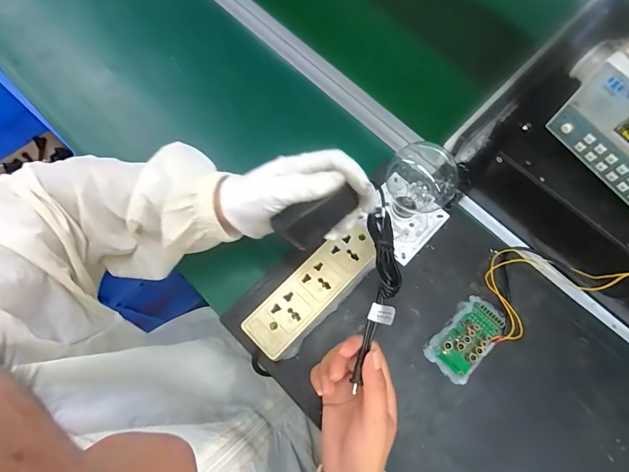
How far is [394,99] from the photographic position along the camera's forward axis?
41.90 inches

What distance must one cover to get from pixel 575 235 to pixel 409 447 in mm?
364

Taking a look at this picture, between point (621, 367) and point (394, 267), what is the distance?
0.294 m

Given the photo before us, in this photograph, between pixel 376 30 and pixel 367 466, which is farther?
pixel 376 30

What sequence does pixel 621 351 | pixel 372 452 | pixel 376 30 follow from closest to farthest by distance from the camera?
pixel 372 452 → pixel 621 351 → pixel 376 30

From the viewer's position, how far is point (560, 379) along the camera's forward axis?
14.74 inches

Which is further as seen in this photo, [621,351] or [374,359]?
[621,351]

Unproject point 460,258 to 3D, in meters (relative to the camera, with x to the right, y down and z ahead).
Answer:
(0.176, 0.027, 0.430)

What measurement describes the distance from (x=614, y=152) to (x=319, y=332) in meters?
0.335

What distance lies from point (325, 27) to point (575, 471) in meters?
1.003

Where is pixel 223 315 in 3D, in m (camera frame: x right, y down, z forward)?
(-0.101, 0.089, 0.424)

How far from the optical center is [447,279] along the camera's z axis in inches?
16.64

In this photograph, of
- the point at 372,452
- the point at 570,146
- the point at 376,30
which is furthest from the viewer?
the point at 376,30

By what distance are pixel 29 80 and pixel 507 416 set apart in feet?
2.473

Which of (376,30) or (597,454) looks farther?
(376,30)

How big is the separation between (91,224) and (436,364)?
38.4 centimetres

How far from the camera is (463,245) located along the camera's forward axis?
17.09 inches

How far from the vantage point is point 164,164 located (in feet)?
1.209

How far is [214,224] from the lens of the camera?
0.353 m

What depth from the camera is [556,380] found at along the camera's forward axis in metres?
0.374

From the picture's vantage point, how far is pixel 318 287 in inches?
15.64

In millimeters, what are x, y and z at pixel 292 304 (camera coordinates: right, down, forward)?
(-22, 72, 394)

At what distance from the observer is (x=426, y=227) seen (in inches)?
17.24
